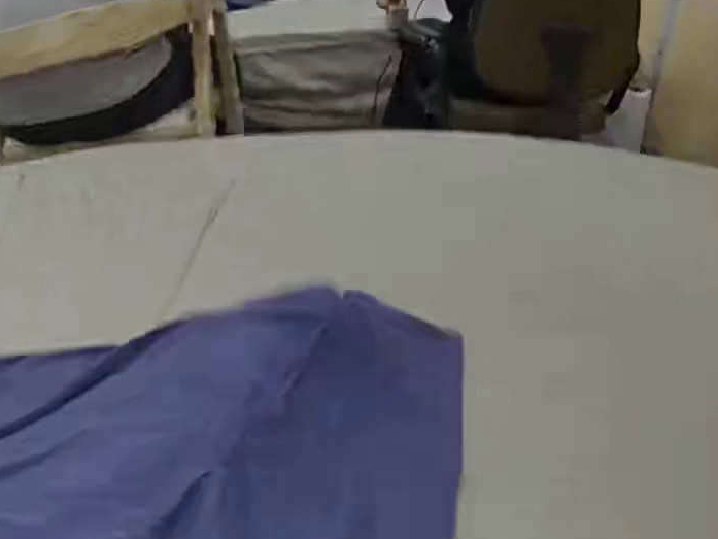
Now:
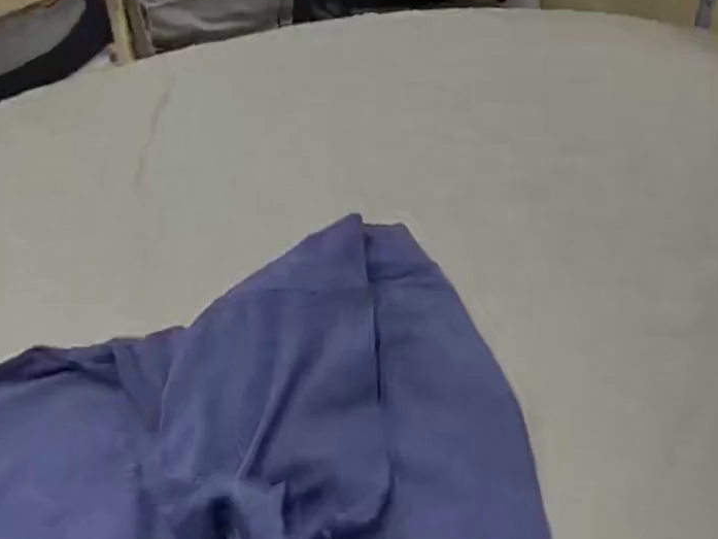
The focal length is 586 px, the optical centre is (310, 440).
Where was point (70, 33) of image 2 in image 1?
[153, 82]
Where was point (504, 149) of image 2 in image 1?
[549, 378]
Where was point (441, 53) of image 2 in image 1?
[519, 204]
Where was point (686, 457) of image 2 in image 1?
out of view
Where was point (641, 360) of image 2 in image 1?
out of view
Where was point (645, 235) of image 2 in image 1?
[669, 538]
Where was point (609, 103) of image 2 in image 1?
[685, 312]
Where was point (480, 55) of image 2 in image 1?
[561, 214]
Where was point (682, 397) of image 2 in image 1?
out of view
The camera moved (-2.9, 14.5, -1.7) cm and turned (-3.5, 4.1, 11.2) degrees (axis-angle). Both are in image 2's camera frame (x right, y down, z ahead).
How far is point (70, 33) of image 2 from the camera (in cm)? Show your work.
Match in image 1: (153, 82)
Lens distortion: too large to triangulate
Estimated depth ≈ 93.7 cm
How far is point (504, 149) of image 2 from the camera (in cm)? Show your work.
Match in image 1: (549, 378)
Lens distortion: too large to triangulate
Estimated depth ≈ 44.9 cm
